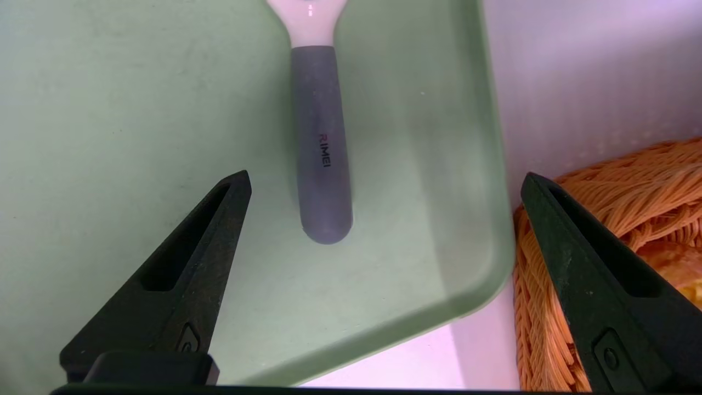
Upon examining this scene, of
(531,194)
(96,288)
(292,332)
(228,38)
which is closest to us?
(531,194)

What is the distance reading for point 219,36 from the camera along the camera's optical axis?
0.464 ft

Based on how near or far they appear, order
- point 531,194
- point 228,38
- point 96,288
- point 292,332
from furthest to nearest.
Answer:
point 292,332, point 96,288, point 228,38, point 531,194

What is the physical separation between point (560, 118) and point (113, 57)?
0.213 meters

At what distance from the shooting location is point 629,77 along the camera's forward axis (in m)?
0.194

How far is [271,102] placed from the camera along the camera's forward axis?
15.4 centimetres

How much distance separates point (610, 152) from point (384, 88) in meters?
0.146

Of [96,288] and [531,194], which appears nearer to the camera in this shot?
[531,194]

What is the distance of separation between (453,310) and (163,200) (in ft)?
0.546

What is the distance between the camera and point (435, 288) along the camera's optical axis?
208mm

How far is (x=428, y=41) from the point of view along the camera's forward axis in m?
0.161

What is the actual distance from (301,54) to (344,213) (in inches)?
2.66

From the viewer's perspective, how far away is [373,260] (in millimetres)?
192

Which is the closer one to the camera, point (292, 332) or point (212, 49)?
point (212, 49)

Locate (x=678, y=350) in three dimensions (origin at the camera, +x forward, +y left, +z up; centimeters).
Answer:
(6.2, -5.7, -2.6)

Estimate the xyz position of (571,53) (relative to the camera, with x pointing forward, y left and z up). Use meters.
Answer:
(0.182, -0.112, 0.076)

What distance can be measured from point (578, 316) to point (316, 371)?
0.510 feet

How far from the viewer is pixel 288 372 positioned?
0.201 meters

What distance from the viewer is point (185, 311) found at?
7.3cm

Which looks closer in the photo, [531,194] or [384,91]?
[531,194]

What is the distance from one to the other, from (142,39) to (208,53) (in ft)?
0.079

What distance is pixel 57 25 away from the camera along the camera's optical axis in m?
0.129

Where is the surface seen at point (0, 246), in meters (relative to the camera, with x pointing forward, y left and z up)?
(0.149, 0.149, -0.020)
